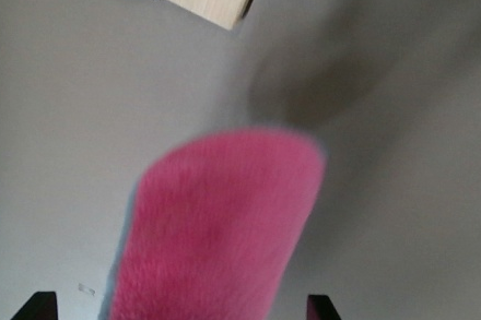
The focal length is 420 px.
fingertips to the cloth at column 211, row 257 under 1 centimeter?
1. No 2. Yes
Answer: 1
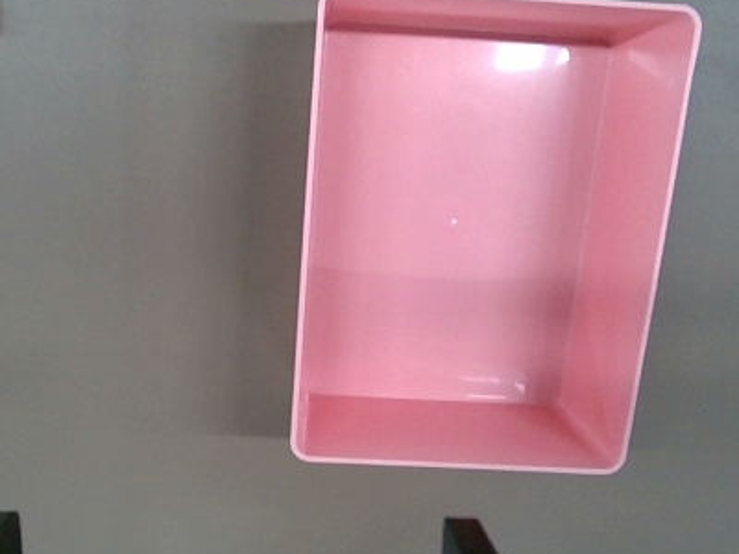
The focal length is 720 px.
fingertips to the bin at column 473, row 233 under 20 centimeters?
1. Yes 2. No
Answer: 2
